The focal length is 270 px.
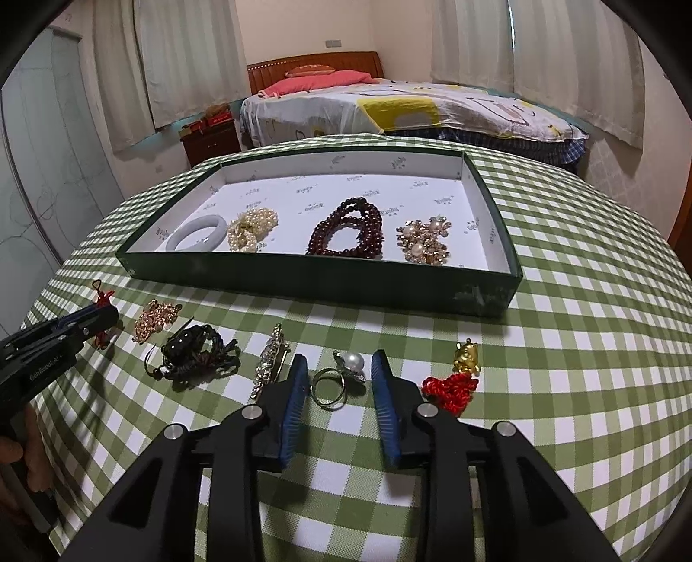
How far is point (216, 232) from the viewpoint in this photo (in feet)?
0.74

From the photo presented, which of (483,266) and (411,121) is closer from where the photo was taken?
(483,266)

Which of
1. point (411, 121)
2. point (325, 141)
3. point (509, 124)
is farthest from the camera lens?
point (509, 124)

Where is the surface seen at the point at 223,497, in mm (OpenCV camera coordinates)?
(-24, 43, 40)

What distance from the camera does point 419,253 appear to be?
16.8 cm

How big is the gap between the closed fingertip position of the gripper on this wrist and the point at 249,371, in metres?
0.05

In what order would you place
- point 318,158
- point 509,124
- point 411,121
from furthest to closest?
point 509,124 > point 411,121 > point 318,158

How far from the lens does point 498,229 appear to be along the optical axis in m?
0.15

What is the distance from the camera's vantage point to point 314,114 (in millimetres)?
642

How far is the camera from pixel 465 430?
0.06 meters

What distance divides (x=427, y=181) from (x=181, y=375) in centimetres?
28.9

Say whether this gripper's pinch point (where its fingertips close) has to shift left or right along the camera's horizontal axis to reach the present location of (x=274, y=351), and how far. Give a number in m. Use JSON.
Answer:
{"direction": "left", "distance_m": 0.033}

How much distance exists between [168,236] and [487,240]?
1.054ft

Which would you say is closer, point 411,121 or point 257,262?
point 257,262

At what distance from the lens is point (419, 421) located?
0.07 m

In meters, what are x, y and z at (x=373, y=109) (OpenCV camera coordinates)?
(0.078, -0.410, 0.470)

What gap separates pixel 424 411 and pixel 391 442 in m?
0.01

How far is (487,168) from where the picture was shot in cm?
28.9

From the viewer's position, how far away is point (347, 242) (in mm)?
199

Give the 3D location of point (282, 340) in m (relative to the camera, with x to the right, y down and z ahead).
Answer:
(-0.030, 0.024, 0.141)

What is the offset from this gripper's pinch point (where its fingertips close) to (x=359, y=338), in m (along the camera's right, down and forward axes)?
(0.011, -0.014, 0.012)

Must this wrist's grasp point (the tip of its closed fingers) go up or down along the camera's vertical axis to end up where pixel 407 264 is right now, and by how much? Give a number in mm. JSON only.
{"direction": "up", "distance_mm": 52}

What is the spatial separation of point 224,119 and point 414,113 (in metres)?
1.84

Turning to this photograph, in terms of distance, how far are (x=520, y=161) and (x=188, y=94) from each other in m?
2.46

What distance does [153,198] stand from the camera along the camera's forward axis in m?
0.41

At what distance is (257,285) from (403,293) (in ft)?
0.30

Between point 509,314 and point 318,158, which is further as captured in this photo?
point 318,158
